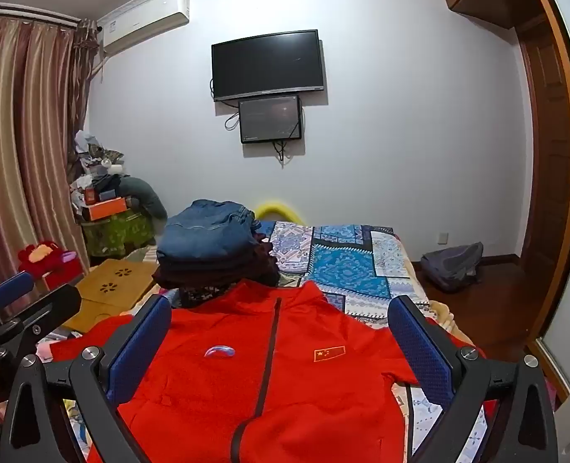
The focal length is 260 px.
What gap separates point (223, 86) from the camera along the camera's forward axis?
4.752ft

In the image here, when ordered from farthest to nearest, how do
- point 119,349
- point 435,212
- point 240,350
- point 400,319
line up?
point 435,212
point 240,350
point 400,319
point 119,349

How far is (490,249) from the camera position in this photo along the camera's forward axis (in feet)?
5.215

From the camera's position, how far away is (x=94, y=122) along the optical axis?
1.686m

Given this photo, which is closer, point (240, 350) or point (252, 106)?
point (240, 350)

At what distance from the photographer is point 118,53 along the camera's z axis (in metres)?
1.473

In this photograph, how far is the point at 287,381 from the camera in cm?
36.1

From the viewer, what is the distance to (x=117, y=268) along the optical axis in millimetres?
964

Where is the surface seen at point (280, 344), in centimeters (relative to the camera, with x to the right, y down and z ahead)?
(-0.7, 21.9, 46.0)

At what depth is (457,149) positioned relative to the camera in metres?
1.409

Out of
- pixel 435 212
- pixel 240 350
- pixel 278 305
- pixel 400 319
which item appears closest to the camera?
pixel 400 319

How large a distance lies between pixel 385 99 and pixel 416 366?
5.569 ft

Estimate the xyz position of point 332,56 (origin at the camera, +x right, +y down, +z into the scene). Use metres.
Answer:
(0.317, -1.118, 1.348)

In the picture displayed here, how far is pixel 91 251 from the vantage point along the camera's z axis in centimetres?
154.1

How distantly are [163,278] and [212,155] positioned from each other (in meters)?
1.326

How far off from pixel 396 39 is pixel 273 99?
959mm

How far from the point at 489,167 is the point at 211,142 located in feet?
6.698

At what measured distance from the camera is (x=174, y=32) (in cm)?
138.8

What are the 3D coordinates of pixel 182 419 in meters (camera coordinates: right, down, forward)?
(-0.130, 0.245, 0.247)

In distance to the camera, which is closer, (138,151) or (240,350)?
(240,350)

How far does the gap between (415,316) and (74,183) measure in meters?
2.338

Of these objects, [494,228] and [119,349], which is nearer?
[119,349]

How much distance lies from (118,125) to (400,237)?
7.825 feet
